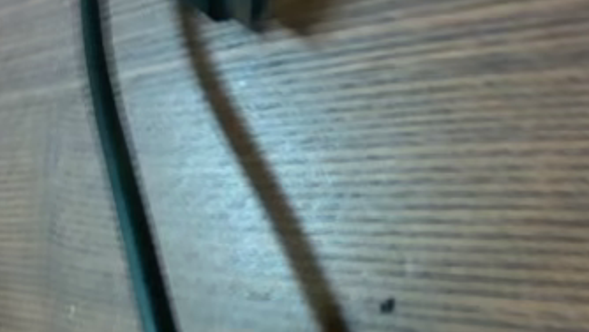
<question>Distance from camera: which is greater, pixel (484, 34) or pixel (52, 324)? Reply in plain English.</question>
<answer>My answer is pixel (52, 324).</answer>
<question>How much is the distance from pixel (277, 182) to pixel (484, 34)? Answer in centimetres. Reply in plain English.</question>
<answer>That's roughly 4.6 cm.</answer>
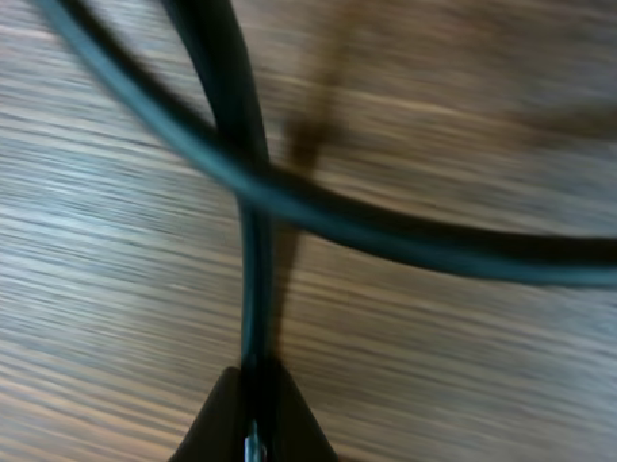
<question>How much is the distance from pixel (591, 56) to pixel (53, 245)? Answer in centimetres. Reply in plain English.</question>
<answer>That's roughly 9.7 cm.</answer>
